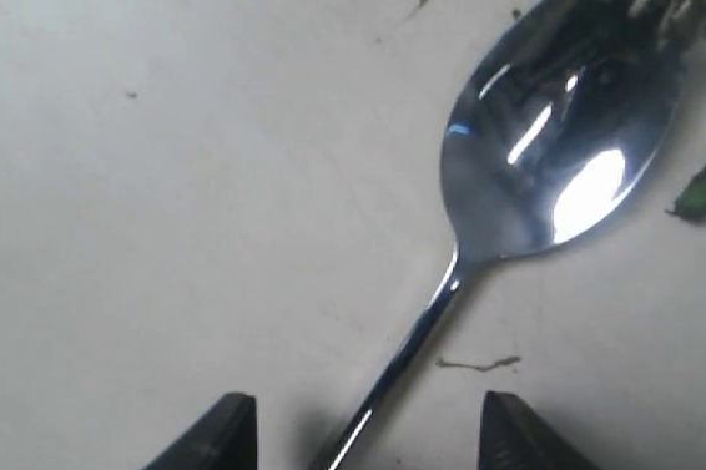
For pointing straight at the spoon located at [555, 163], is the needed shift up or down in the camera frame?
up
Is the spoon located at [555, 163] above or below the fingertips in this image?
above
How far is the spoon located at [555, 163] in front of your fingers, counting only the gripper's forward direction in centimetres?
about 2.1 cm
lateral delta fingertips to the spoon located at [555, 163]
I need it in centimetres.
right 3.7 cm
